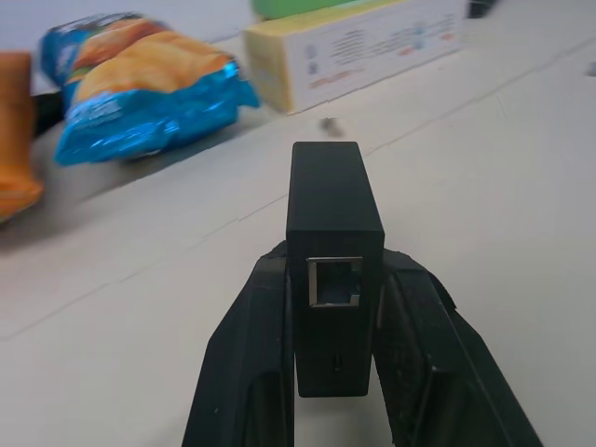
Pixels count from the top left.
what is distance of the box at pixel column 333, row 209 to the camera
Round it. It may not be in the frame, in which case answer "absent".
8 cm
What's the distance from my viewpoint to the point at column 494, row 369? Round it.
6 cm
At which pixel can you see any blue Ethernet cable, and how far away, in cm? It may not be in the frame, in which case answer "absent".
absent
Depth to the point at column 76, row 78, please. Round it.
24 cm
